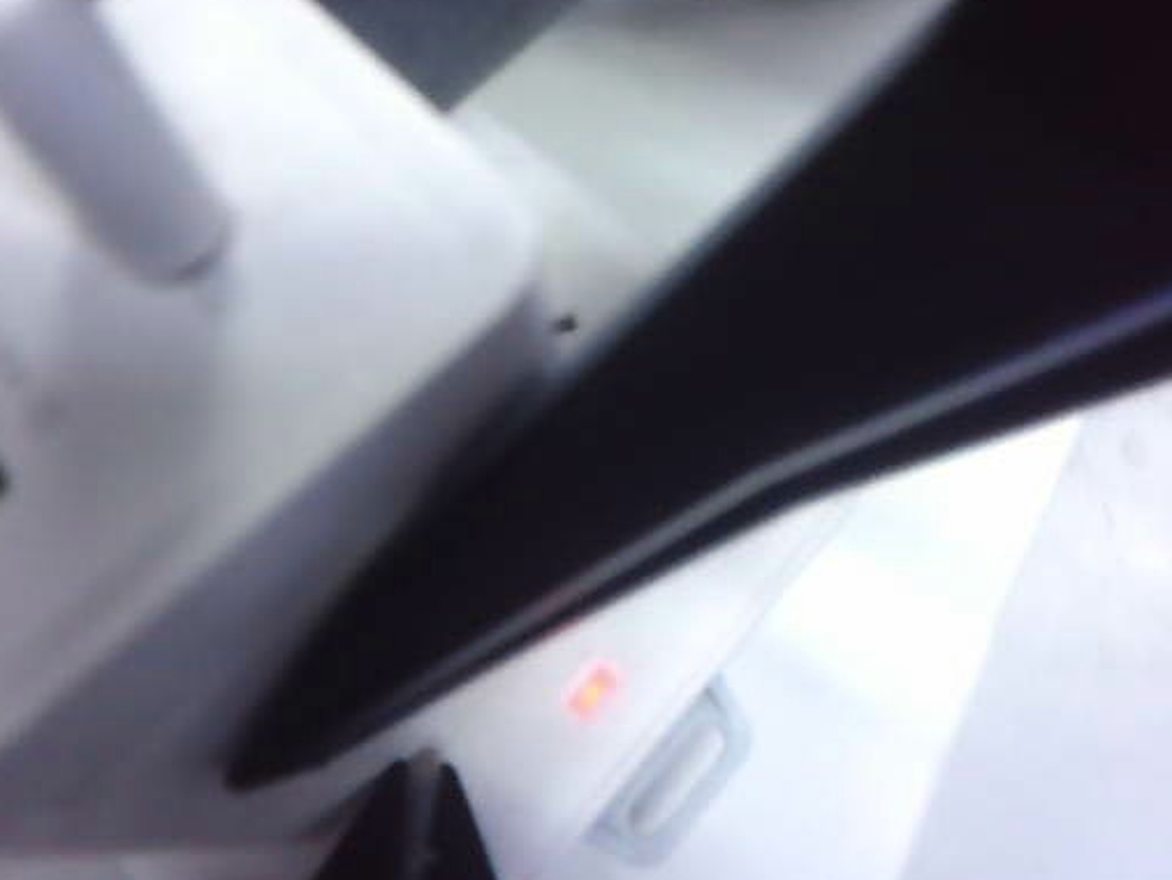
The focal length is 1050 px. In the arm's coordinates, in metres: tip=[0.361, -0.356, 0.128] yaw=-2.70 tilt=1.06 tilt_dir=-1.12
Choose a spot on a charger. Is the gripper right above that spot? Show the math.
Charger: at (114, 450)
Going straight down, the gripper lands at: (421, 778)
Offset right in the picture ≈ -0.012 m
Offset up in the picture ≈ 0.007 m
Picture right, in the arm's axes = (cos(yaw), sin(yaw)) = (cos(-2.70), sin(-2.70)) = (-0.904, -0.427)
Picture up, in the arm's axes = (-sin(yaw), cos(yaw)) = (0.427, -0.904)
Move = offset right · picture right + offset up · picture up = -0.012 · (-0.904, -0.427) + 0.007 · (0.427, -0.904) = (0.014, -0.001) m
Target = tip + move = (0.361, -0.356) + (0.014, -0.001) = (0.375, -0.357) m
Distance to move = √(0.014² + (-0.001)²) = 0.014 m
Lined up (within 0.02 m)? 0.014 < 0.02, so yes
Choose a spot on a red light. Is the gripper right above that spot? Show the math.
Red light: at (591, 688)
Going straight down, the gripper lands at: (421, 778)
Offset right in the picture ≈ 0.017 m
Offset up in the picture ≈ 0.015 m
Picture right, in the arm's axes = (cos(yaw), sin(yaw)) = (cos(-2.70), sin(-2.70)) = (-0.904, -0.427)
Picture up, in the arm's axes = (-sin(yaw), cos(yaw)) = (0.427, -0.904)
Move = offset right · picture right + offset up · picture up = 0.017 · (-0.904, -0.427) + 0.015 · (0.427, -0.904) = (-0.009, -0.021) m
Target = tip + move = (0.361, -0.356) + (-0.009, -0.021) = (0.352, -0.377) m
Distance to move = √((-0.009)² + (-0.021)²) = 0.023 m
Lined up (within 0.02 m)? 0.023 ≥ 0.02, so no
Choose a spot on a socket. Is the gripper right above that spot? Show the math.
Socket: at (677, 776)
Going straight down, the gripper lands at: (421, 778)
Offset right in the picture ≈ 0.028 m
Offset up in the picture ≈ 0.008 m
Picture right, in the arm's axes = (cos(yaw), sin(yaw)) = (cos(-2.70), sin(-2.70)) = (-0.904, -0.427)
Picture up, in the arm's axes = (-sin(yaw), cos(yaw)) = (0.427, -0.904)
Move = offset right · picture right + offset up · picture up = 0.028 · (-0.904, -0.427) + 0.008 · (0.427, -0.904) = (-0.022, -0.019) m
Target = tip + move = (0.361, -0.356) + (-0.022, -0.019) = (0.339, -0.375) m
Distance to move = √((-0.022)² + (-0.019)²) = 0.029 m
Lined up (within 0.02 m)? 0.029 ≥ 0.02, so no
